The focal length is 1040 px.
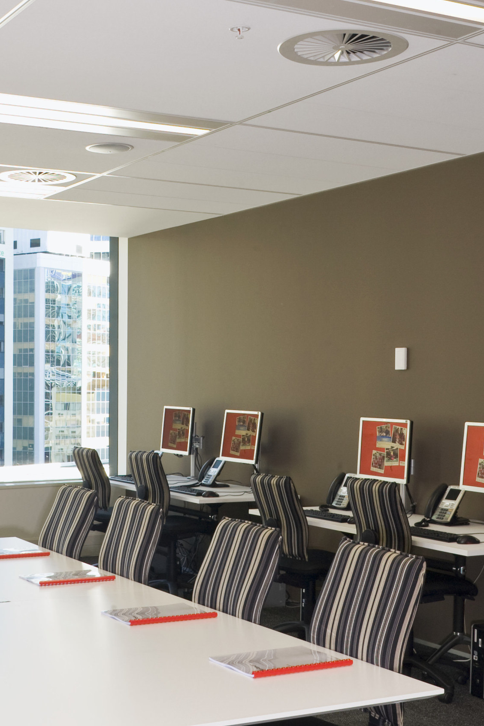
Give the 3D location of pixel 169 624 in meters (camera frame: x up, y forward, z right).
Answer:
(-0.93, 3.73, -0.26)

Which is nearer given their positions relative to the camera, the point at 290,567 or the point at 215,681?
the point at 215,681

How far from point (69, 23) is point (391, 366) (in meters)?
3.75

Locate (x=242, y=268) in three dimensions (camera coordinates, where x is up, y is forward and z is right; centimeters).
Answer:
(75, 826, -1)

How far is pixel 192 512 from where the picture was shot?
8268mm

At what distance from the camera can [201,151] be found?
19.3 feet

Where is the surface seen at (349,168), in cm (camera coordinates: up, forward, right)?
(120, 648, 65)

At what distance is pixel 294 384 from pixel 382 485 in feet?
7.27

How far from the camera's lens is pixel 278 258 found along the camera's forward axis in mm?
7873

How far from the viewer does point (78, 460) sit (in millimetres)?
8148

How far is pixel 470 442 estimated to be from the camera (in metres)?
6.06

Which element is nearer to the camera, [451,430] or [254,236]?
[451,430]

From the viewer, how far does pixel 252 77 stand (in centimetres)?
443

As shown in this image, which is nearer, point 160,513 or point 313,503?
point 160,513

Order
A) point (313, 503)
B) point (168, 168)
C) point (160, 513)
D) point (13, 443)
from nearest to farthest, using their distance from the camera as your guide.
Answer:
1. point (160, 513)
2. point (168, 168)
3. point (313, 503)
4. point (13, 443)

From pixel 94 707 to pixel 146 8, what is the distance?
2307 mm

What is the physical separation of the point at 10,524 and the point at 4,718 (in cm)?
649

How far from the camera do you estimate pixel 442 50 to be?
4100mm

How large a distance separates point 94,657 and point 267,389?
4.89m

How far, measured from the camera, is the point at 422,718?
517 centimetres

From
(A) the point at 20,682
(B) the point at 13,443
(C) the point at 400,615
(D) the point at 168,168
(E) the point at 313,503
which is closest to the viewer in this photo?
(A) the point at 20,682

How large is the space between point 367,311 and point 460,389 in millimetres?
969

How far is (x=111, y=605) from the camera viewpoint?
156 inches
